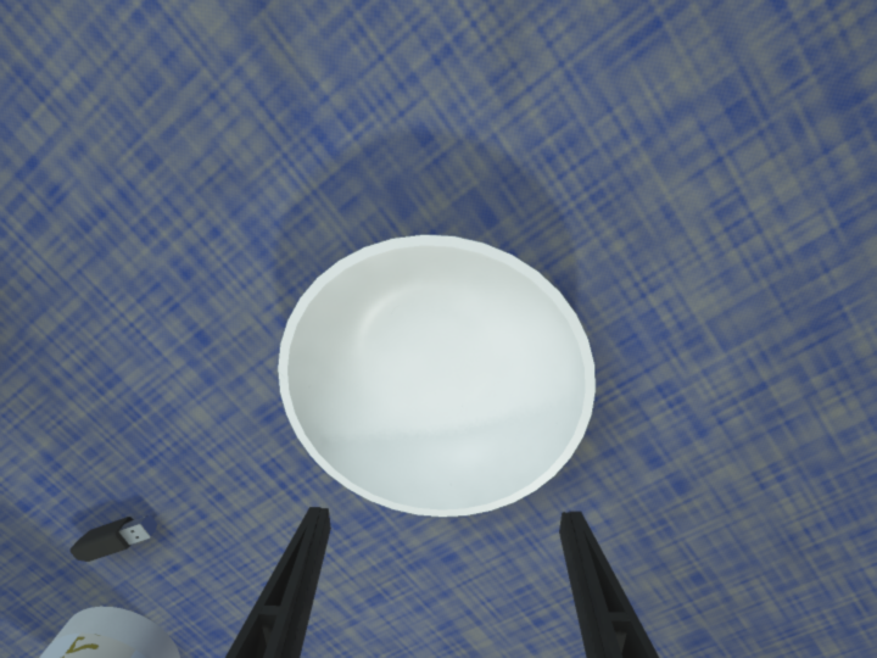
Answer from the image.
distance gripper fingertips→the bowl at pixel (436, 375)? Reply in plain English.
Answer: From the end effector fingertips to the bowl it is 8.5 cm.
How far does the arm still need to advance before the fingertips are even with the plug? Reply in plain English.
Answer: Counting only the direction the gripper points, the plug is ahead of the jaw tips by 7.7 cm.
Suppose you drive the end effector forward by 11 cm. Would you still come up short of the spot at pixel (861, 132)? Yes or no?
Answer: No.
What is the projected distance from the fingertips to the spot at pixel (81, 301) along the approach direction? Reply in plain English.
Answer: The remaining forward travel before the fingers are even with the spot at pixel (81, 301) is 9.8 cm.
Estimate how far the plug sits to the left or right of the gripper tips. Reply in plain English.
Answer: With respect to the gripper tips, the lateral displacement of the plug is 14.3 cm left.
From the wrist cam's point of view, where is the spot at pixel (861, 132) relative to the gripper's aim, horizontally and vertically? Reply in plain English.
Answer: For the TCP to aim directly at the spot at pixel (861, 132), the required in-plane correction is 12.3 cm right and 7.1 cm up.
